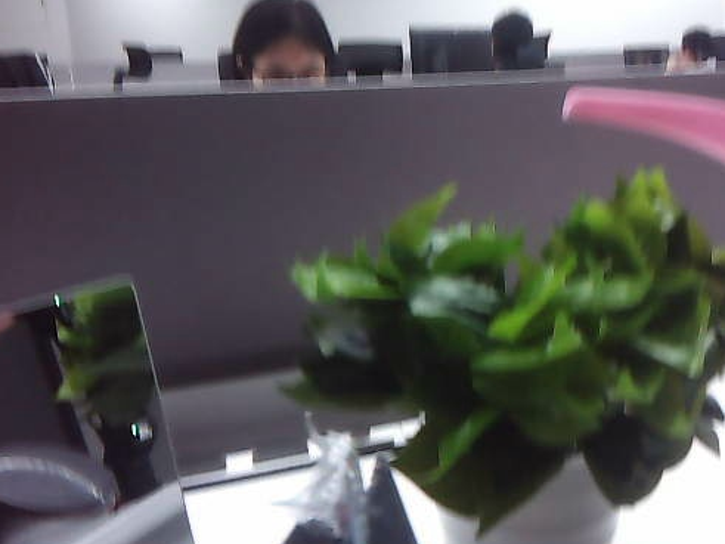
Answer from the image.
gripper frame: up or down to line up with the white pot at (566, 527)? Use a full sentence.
In the end effector's frame, pointing straight at the white pot at (566, 527) requires the gripper to move down.
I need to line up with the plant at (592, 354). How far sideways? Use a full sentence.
Centering the tool tip on the plant at (592, 354) calls for a sideways translation of 8.3 centimeters to the right.
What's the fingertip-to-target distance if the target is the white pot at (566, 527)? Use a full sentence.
Measured from the fingertips, the white pot at (566, 527) is 39.0 centimeters away.
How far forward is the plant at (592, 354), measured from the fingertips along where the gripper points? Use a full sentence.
Ignoring sideways offset, the plant at (592, 354) is ahead of the fingertips along the tool axis by 17.2 centimeters.
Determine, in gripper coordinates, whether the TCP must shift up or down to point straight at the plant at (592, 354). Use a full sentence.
In the gripper's own frame, pointing straight at the plant at (592, 354) requires the gripper to move down.
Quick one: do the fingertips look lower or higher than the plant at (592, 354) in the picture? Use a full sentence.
In the picture, the fingertips appear lower than the plant at (592, 354).
